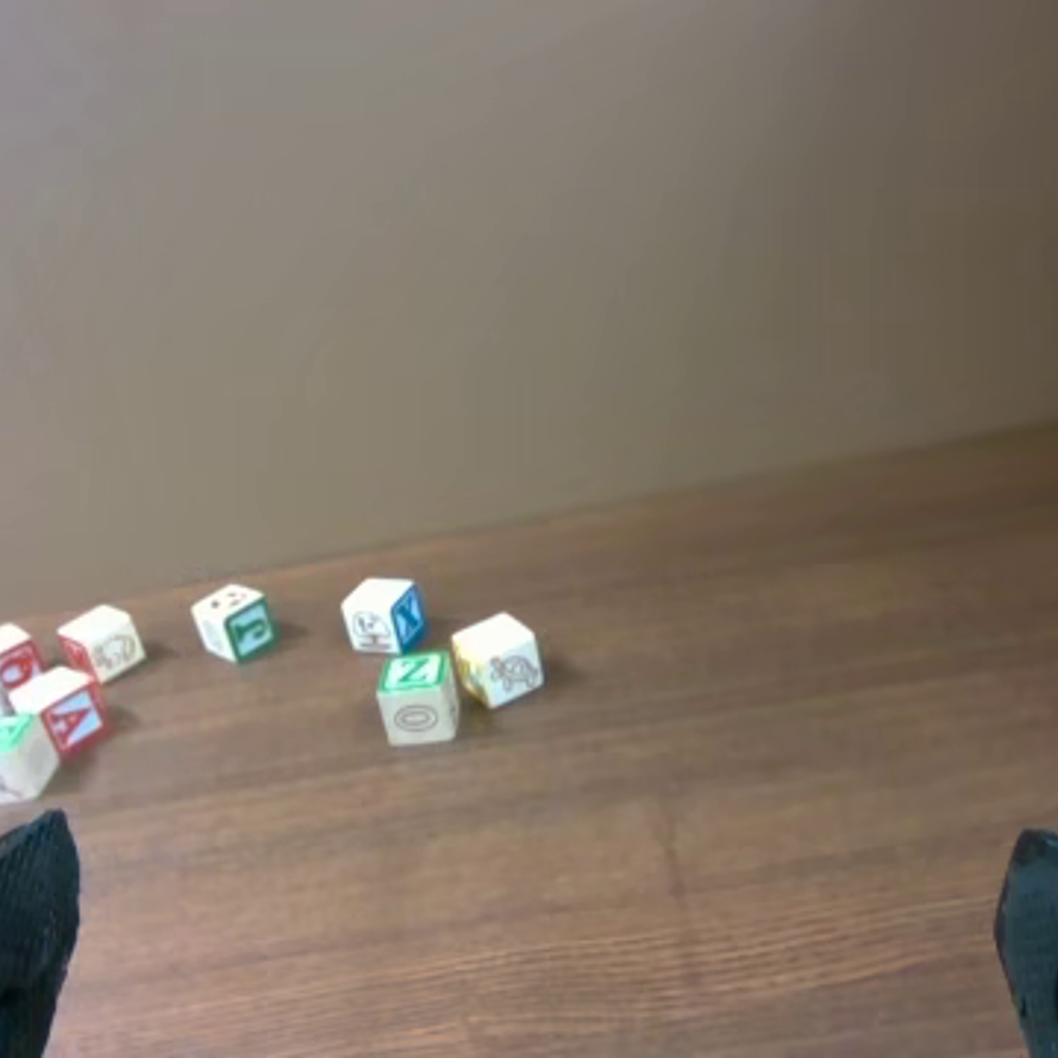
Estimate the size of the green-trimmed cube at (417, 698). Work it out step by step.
Real size ≈ 3.9 cm
Opposite edges: (413, 657), (422, 741)
Size in the image = √((422 − 413)² + (741 − 657)²) = 84 px
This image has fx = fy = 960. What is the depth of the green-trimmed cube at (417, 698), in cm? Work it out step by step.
Distance from the camera = focal length × real size / size in the image = 960 × 3.9 / 84 = 44.6 cm
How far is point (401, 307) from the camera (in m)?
0.579
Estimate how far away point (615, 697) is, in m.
0.445
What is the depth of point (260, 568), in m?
0.641
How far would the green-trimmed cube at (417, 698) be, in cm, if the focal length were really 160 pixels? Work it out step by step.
Distance from the camera = focal length × real size / size in the image = 160 × 3.9 / 84 = 7.4 cm
